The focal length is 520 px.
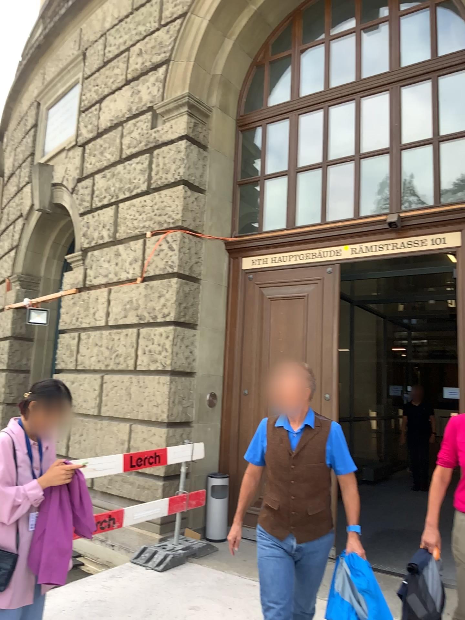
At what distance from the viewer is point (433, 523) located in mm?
2764

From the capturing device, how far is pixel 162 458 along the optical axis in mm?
4508

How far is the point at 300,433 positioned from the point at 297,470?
18cm

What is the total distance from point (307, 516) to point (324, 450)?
34 cm

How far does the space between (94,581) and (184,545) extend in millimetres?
981

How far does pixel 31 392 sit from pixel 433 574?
223 centimetres

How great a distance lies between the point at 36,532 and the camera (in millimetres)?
2178

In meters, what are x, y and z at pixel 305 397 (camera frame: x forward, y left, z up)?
(2.72, -0.38, -0.47)

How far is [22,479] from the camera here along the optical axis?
7.33 feet

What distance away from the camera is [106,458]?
417cm

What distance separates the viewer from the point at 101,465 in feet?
13.3

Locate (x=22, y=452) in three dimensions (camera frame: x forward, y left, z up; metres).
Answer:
(2.26, 0.93, -0.63)

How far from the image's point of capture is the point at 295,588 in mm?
2592

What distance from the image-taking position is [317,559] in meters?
2.68

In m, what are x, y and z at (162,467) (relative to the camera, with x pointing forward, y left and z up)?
(4.50, 0.62, -1.39)

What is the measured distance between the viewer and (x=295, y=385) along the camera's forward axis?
2.69m
